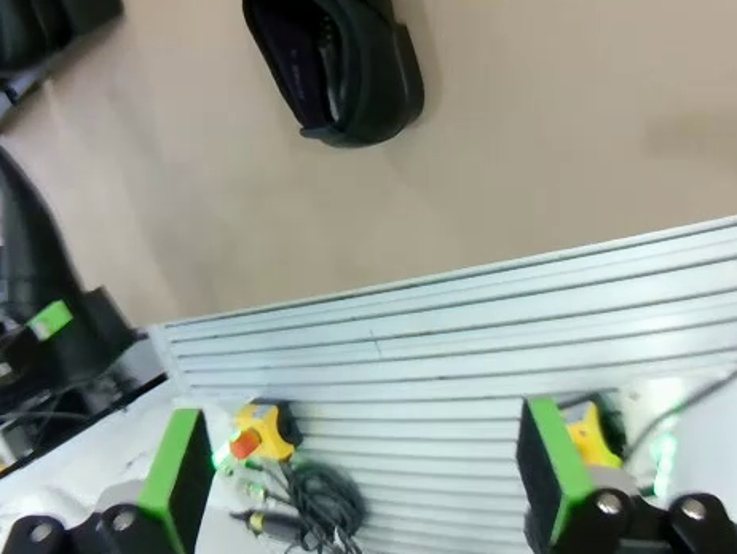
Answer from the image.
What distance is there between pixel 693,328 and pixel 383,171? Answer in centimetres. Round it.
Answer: 33
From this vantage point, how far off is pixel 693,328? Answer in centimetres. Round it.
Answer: 49
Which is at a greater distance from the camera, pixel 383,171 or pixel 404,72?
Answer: pixel 383,171
